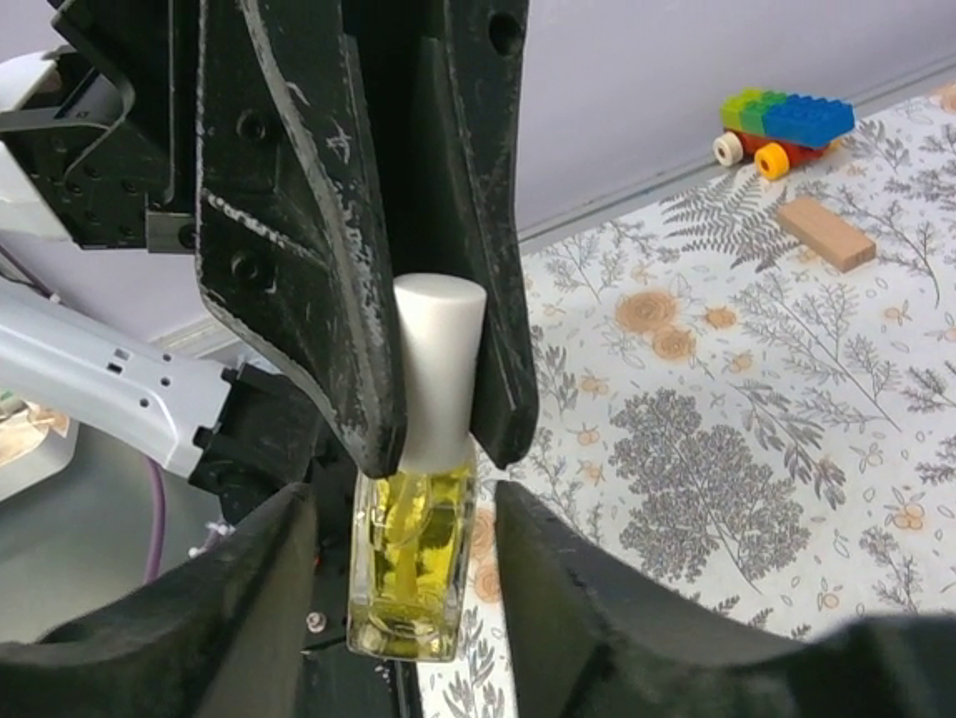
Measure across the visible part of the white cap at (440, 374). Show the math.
True span: about 3.2 cm
Endpoints: (440, 275), (440, 472)
Apparent span = 472 - 275 = 197 px
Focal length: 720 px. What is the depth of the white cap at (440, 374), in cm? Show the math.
Depth = focal length * true span / apparent span = 720 * 3.2 / 197 = 11.7 cm
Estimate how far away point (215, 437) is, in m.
0.430
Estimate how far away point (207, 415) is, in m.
0.436
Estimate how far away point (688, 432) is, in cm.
48.4
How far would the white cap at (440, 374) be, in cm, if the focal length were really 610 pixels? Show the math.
Depth = focal length * true span / apparent span = 610 * 3.2 / 197 = 9.9 cm
